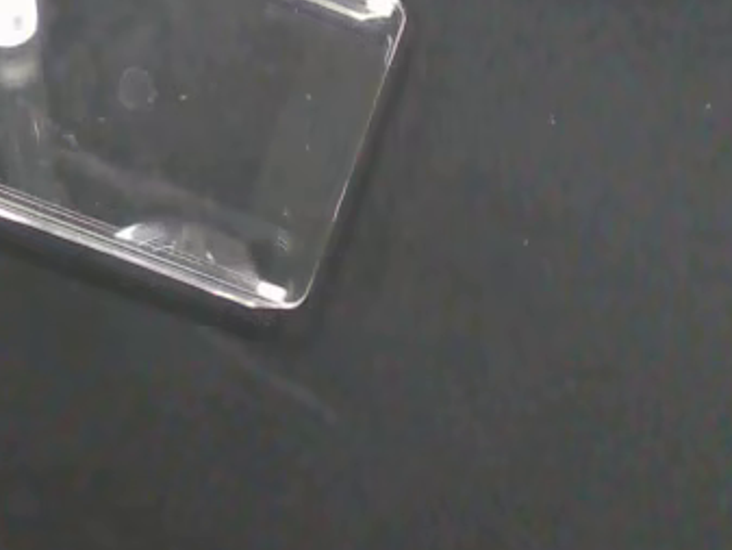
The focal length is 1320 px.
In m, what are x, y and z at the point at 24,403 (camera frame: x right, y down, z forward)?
(-0.083, 0.031, 0.321)

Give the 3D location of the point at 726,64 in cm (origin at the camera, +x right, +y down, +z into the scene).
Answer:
(10.4, -6.1, 38.9)

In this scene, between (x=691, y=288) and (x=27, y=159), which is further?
(x=691, y=288)

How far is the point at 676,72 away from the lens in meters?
0.385

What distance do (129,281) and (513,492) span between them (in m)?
0.110

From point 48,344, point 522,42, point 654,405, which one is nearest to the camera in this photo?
point 48,344

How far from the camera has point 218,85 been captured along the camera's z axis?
35.5 centimetres

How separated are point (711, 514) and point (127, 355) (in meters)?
0.152

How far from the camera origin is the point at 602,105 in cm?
37.7

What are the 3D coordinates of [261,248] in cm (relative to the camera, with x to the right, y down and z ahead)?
(-2.7, -0.7, 34.4)

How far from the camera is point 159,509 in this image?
319 mm

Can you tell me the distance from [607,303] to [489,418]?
46 millimetres

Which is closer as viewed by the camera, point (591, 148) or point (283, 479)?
point (283, 479)

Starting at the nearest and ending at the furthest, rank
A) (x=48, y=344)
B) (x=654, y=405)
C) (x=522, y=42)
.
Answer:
(x=48, y=344), (x=654, y=405), (x=522, y=42)

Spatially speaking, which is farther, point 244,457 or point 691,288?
point 691,288

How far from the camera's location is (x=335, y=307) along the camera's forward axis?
34.4cm

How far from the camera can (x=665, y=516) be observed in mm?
343

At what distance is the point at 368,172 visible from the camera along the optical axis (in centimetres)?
35.7

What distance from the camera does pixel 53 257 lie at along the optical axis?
33.4cm

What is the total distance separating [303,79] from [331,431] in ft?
0.319

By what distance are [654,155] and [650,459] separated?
86 millimetres

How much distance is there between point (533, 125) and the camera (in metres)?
0.371

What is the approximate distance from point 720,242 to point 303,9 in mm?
131
